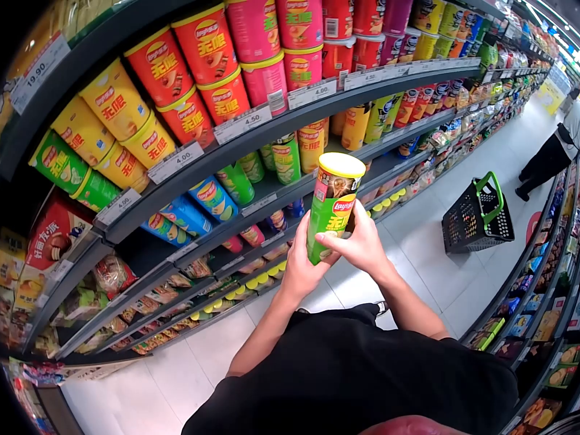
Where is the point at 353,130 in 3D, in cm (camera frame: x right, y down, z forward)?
(17.5, -24.8, 57.7)

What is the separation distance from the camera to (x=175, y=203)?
421 mm

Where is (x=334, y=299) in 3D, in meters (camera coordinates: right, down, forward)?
(0.295, 0.556, 1.424)

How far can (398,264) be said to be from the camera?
5.012 feet

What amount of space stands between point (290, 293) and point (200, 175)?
0.28m

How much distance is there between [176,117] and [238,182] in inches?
10.63

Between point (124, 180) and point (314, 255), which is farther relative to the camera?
point (314, 255)

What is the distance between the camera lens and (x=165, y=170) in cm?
32.5

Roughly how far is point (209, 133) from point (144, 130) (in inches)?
4.48

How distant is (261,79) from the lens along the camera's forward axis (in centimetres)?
29.2

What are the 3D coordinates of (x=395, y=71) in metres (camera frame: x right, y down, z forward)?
(0.223, -0.329, 0.376)

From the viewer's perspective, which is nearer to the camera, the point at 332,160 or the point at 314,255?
the point at 332,160

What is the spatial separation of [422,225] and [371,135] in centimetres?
125.8

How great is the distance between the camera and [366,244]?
339mm

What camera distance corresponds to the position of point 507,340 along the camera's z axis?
742 mm

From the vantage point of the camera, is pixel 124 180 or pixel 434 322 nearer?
pixel 124 180

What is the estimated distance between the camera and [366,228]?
34.8 cm

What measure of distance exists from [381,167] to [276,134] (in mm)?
688

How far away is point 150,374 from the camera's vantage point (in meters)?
1.18

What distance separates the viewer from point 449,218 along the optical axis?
136.8cm

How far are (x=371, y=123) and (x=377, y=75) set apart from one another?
0.20 meters
